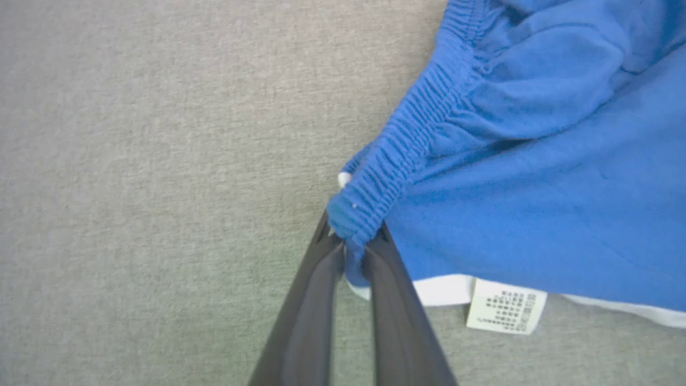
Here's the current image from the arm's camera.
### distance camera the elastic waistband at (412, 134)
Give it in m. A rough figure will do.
approx. 0.11 m

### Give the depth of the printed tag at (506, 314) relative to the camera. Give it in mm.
approx. 110 mm

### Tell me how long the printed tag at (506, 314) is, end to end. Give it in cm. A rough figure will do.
approx. 3 cm

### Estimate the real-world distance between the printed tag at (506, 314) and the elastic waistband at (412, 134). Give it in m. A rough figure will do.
approx. 0.09 m

